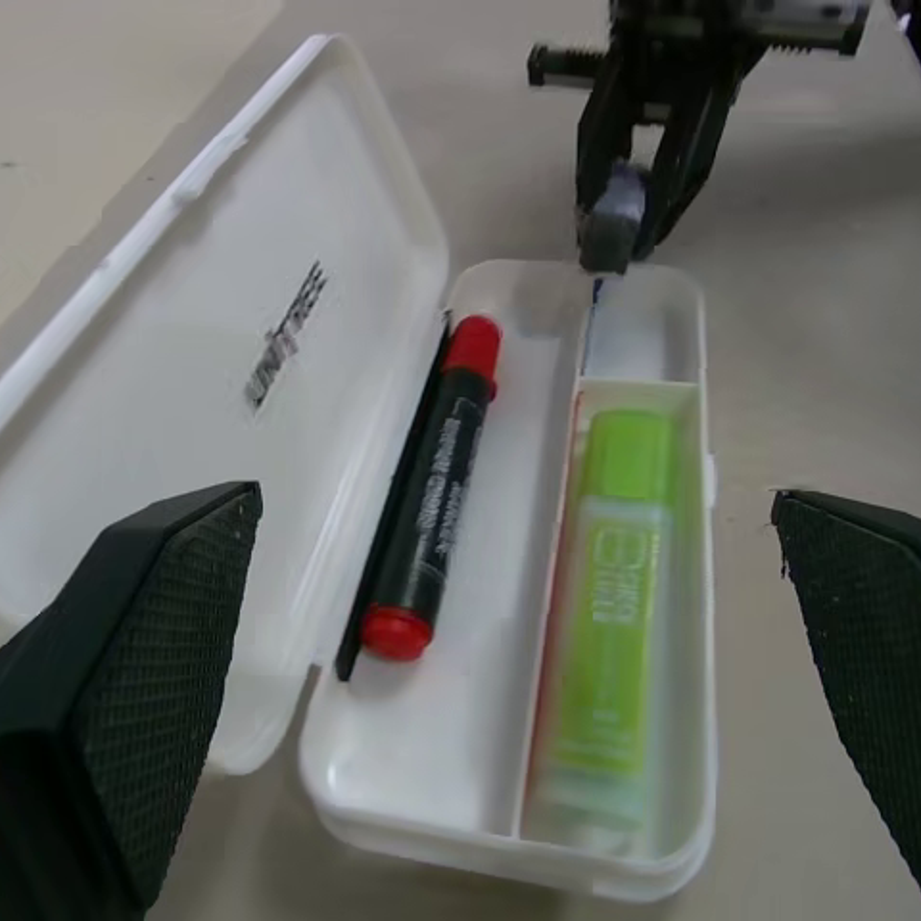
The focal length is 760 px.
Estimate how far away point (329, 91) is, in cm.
21.2
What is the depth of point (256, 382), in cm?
17.4
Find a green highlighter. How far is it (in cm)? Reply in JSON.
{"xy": [591, 785], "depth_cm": 14.9}
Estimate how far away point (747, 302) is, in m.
0.264
